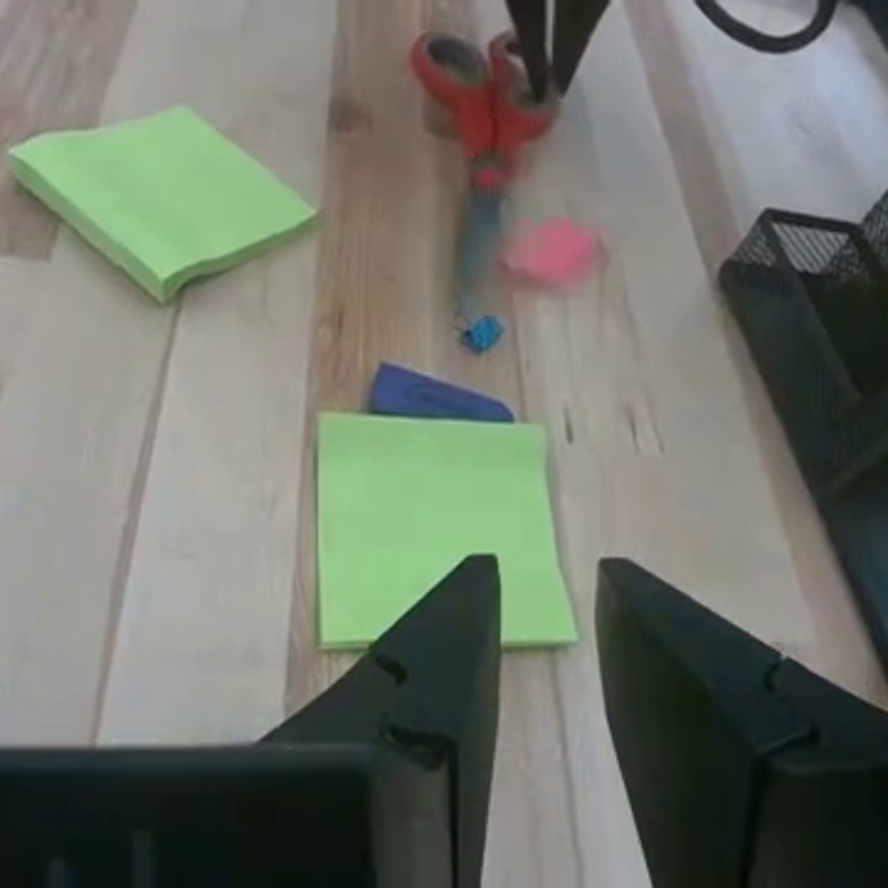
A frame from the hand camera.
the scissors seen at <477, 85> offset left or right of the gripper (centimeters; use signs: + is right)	-1.2
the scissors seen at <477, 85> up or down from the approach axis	up
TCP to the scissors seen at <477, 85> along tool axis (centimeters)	32.0
